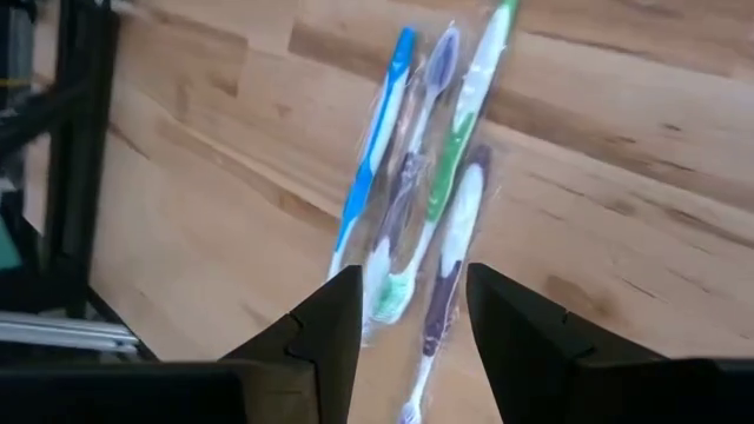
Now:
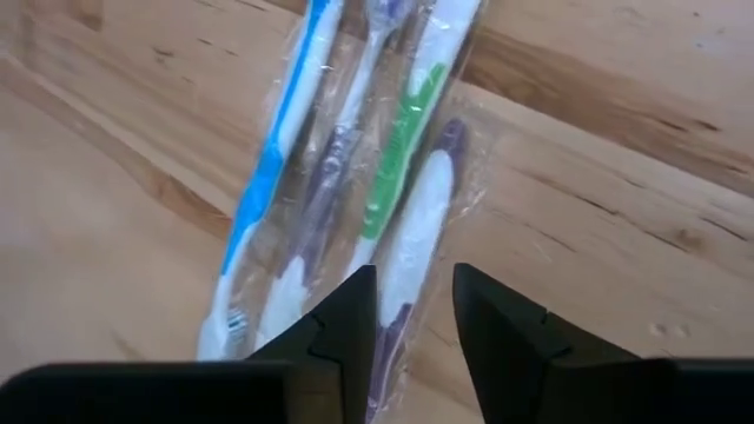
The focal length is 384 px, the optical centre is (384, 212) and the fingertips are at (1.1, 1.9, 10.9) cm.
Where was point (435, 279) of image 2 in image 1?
[474, 245]
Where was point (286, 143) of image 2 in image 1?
[375, 164]
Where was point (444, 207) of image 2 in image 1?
[478, 199]
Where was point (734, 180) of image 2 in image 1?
[647, 170]
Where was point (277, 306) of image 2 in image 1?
[371, 270]
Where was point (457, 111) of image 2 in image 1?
[483, 138]
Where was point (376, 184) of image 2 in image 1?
[434, 186]
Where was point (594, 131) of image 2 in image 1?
[566, 146]
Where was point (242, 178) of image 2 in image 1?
[343, 190]
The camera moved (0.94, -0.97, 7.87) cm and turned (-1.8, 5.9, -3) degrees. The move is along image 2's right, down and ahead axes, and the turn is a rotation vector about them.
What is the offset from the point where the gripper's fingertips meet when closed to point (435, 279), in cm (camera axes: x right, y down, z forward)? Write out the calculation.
Match in image 1: (474, 245)
Lens distortion: small
Without the rotation = (474, 245) rotated by (1.8, -5.9, 3) degrees = (431, 236)
Shift in y = 236 - 279 = -43 px
Pixels from centre = 236 - 212 = 24 px
Depth = (focal length * move down - pixels from centre * move ahead) / shift = (384 * (-0.97) - 24 * 7.87) / (-43) = (-372.48 - 188.88) / (-43) = -561.36 / (-43) = 13.1 cm
Right of the camera = (x - centre x) * depth / focal length = (435 - 384) * 13.1 / 384 = 1.7 cm
Down from the camera = (y - centre y) * depth / focal length = (279 - 212) * 13.1 / 384 = 2.3 cm
Offset = (right, down, depth) - fingertips = (1.7, 2.3, 13.1) - (1.1, 1.9, 10.9) = (0.6, 0.4, 2.2) cm
Would closing now pinch that exact spot? no
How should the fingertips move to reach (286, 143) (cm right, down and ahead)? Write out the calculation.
Match in image 1: (375, 164)
Lens distortion: small
Without the rotation = (375, 164) rotated by (1.8, -5.9, 3) degrees = (338, 150)
Shift in x = 338 - 286 = 52 px
Pixels from centre = 338 - 384 = -46 px
Depth = (focal length * move right - pixels from centre * move ahead) / shift = (384 * 0.94 - (-46) * 7.87) / 52 = (360.96 - (-362.02)) / 52 = 722.98 / 52 = 13.9 cm
Right of the camera = (x - centre x) * depth / focal length = (286 - 384) * 13.9 / 384 = -3.5 cm
Down from the camera = (y - centre y) * depth / focal length = (143 - 212) * 13.9 / 384 = -2.5 cm
Offset = (right, down, depth) - fingertips = (-3.5, -2.5, 13.9) - (1.1, 1.9, 10.9) = (-4.6, -4.4, 3.0) cm
Would closing now pinch that exact spot? no
